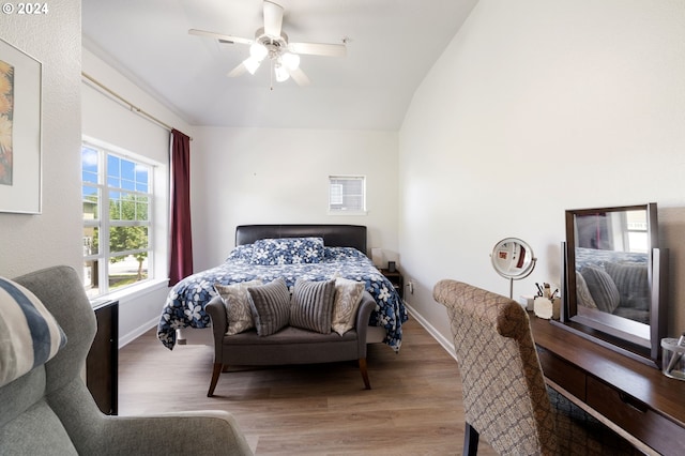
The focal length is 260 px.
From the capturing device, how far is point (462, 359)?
1128 mm

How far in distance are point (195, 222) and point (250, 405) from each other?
9.91ft

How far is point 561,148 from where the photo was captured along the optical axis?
4.75 feet

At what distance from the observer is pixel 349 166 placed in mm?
4223

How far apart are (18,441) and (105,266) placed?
8.87ft

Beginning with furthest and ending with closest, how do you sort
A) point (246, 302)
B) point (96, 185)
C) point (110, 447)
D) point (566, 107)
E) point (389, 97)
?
point (389, 97) > point (96, 185) > point (246, 302) > point (566, 107) > point (110, 447)

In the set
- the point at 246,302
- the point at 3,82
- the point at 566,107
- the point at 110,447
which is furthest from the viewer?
the point at 246,302

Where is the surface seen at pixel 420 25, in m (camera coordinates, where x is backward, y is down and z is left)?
(-2.36, -1.82, -0.70)

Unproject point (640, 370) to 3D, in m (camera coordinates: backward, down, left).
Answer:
(-0.85, 0.46, -0.97)

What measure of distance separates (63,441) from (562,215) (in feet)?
7.36

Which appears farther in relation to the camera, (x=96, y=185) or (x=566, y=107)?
(x=96, y=185)

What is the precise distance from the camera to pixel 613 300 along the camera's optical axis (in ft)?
3.51

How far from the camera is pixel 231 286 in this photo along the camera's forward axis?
2.05 meters

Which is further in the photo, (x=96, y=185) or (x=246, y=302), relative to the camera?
(x=96, y=185)

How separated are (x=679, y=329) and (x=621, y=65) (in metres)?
1.09

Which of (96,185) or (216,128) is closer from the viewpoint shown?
(96,185)

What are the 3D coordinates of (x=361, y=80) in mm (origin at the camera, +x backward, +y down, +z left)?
(-3217, -1806, -230)

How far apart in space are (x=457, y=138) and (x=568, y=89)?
109 centimetres

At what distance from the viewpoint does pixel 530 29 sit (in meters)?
1.64

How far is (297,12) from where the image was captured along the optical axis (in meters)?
2.20

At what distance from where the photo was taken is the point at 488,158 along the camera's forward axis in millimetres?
2045

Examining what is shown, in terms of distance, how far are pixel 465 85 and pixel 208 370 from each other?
3.37 meters

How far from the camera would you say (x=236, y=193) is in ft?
13.4
